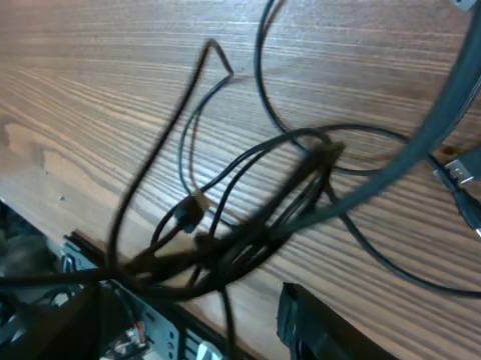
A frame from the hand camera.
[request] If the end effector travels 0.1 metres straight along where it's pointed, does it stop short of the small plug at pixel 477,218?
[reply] no
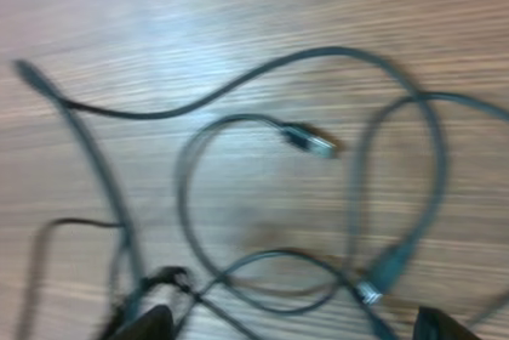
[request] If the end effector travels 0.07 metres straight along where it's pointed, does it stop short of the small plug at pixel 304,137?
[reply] yes
